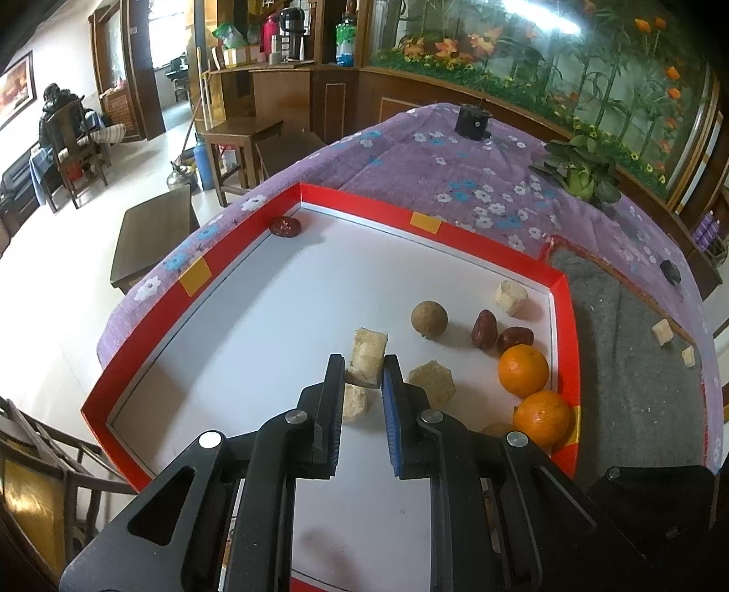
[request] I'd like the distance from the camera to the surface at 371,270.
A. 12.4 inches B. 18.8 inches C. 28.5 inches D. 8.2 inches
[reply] D.
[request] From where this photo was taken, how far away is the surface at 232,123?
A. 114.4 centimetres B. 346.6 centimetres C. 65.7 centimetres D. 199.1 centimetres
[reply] A.
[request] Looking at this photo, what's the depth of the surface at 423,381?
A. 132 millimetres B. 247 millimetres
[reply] A.
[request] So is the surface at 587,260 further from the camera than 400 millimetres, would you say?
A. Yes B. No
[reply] B.
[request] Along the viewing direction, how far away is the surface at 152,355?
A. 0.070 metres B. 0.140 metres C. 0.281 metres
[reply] B.
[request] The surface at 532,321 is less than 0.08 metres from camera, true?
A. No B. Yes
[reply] A.
